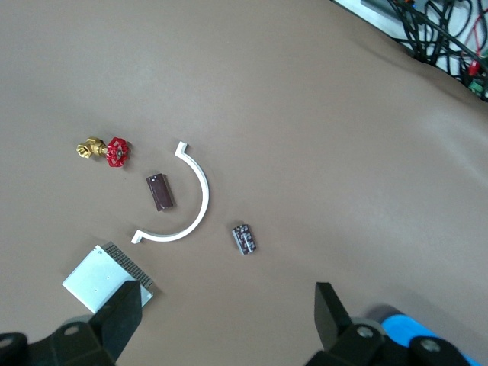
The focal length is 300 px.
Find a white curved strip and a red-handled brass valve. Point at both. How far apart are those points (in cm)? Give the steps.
White curved strip: at (180, 154), depth: about 50.0 cm
Red-handled brass valve: at (116, 152), depth: about 48.4 cm
Gap in the image plane: about 10.2 cm
Depth gap = 50.0 - 48.4 = 1.6 cm
Straight-line distance = sqrt(gap in the image plane^2 + depth gap^2) = sqrt(10.2^2 + 1.6^2) = 10.3 cm
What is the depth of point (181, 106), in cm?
51.6
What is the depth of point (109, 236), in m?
0.539
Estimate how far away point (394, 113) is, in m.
0.511
